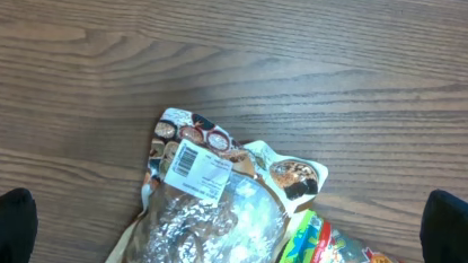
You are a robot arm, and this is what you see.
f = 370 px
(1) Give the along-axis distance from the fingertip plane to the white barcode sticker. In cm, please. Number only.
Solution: 16.9
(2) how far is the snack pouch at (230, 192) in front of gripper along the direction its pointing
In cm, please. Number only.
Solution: 16.1
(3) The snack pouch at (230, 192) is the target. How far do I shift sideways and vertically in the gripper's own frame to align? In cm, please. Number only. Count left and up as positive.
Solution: -0.5, -14.4
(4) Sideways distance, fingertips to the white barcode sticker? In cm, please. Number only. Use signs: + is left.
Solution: +2.2
